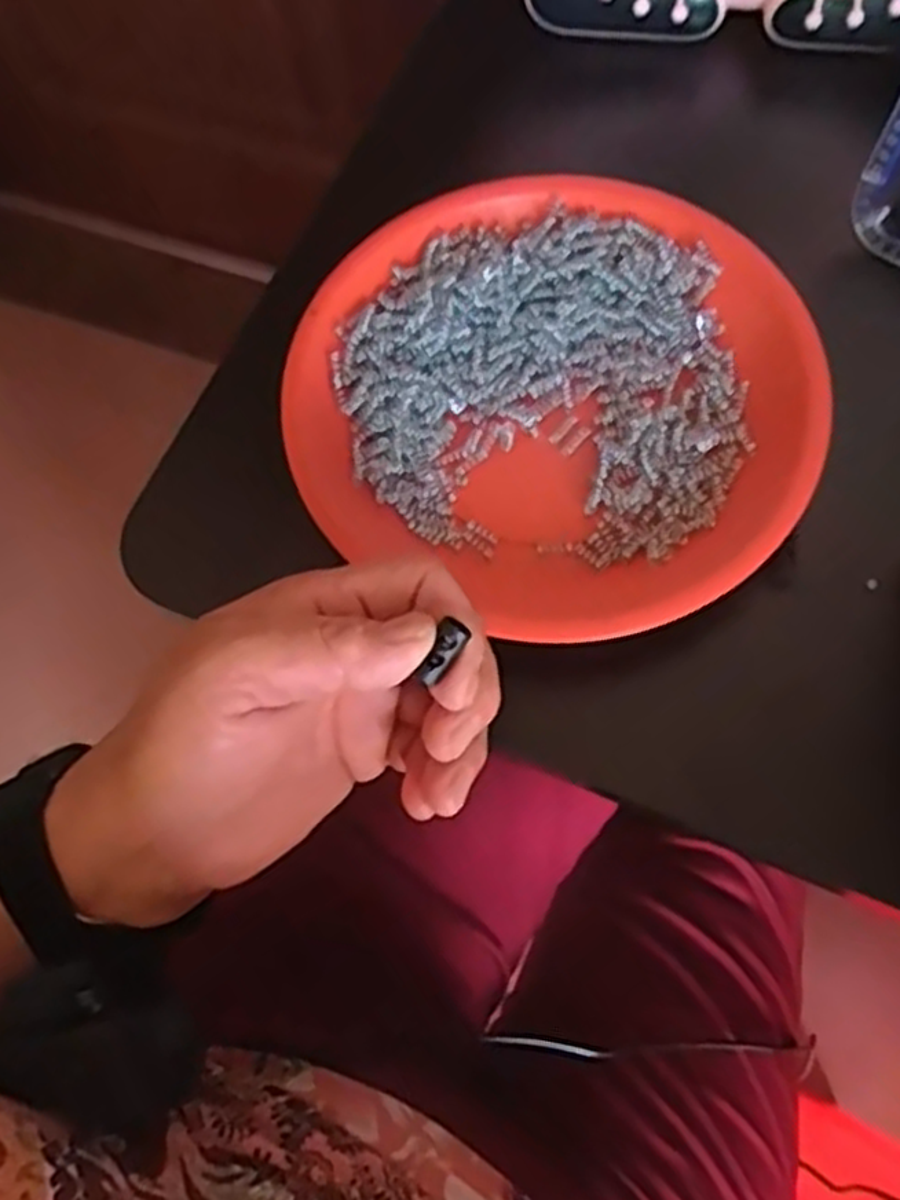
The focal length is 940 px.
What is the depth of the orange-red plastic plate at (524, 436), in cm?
36.0
